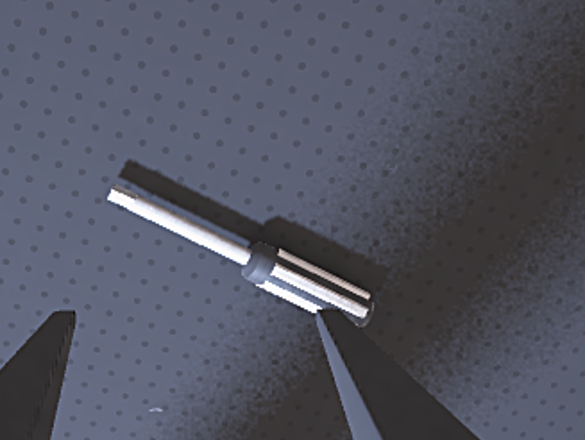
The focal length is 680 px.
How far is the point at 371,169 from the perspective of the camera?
0.296 meters

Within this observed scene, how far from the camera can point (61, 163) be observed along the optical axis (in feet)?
0.892

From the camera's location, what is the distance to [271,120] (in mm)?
281

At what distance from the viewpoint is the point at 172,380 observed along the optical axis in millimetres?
319

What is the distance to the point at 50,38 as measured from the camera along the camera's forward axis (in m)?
0.253

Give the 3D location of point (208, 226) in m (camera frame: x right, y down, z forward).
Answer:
(-0.037, 0.003, 0.293)

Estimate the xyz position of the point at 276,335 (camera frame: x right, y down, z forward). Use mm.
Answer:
(-9, 53, 318)

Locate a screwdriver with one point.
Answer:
(262,263)

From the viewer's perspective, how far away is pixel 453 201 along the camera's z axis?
12.11 inches

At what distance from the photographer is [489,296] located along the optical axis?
328 millimetres

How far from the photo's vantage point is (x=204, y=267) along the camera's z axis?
0.300m
